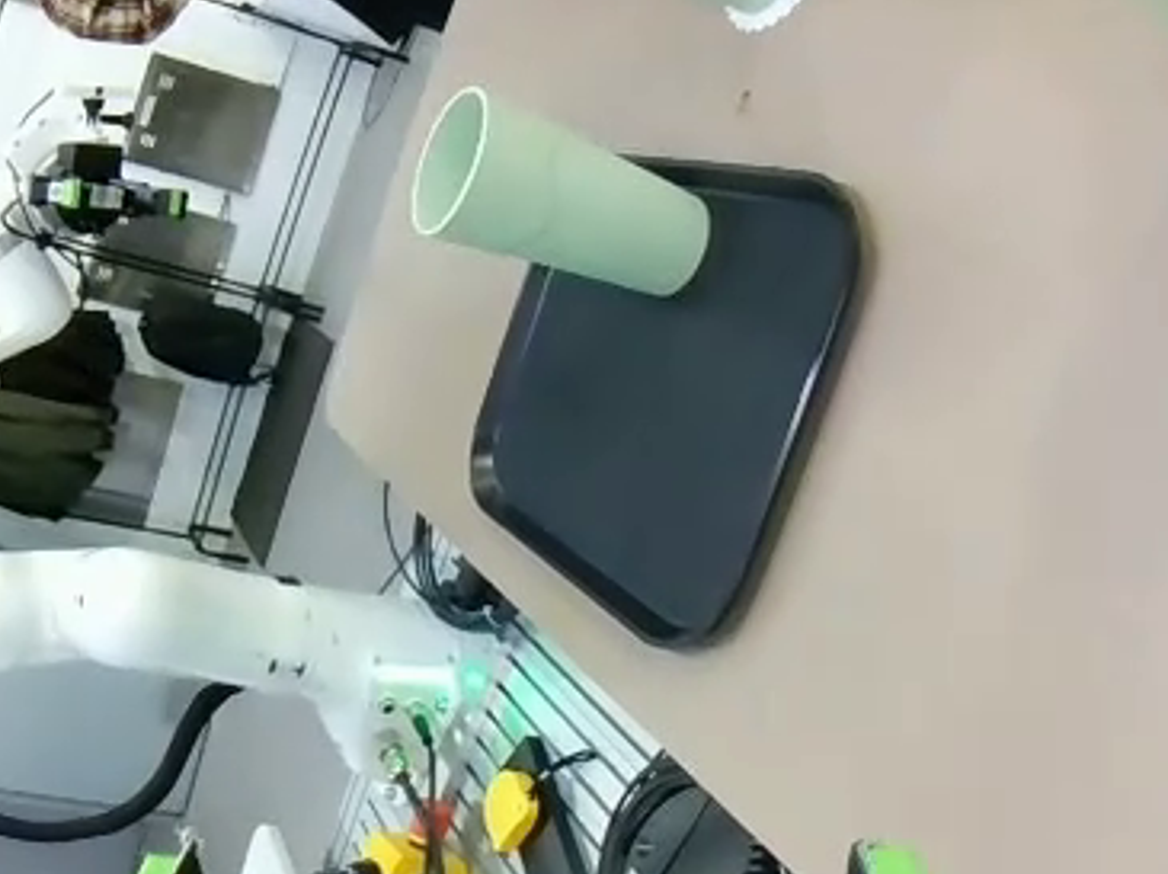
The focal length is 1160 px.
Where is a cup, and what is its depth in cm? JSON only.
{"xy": [510, 180], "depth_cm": 58.0}
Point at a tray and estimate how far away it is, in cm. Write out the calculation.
Position in the image: (644, 427)
Endpoints: (583, 586), (740, 166)
Apparent size = √((740 - 583)² + (586 - 166)²) = 448 px
Real size ≈ 26.4 cm
Depth = focal length × real size / apparent size = 1160 × 26.4 / 448 = 68.4 cm
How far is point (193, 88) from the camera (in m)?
4.030
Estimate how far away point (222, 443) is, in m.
4.640
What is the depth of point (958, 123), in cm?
49.1
